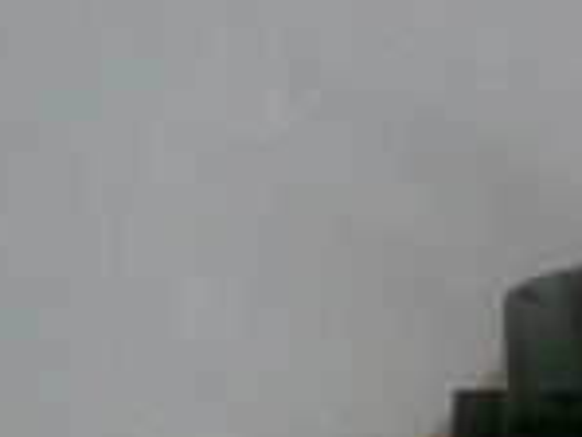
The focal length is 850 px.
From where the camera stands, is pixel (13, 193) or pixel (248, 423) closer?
pixel (248, 423)
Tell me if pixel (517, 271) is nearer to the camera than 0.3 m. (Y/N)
Y
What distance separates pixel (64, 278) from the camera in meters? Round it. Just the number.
0.18
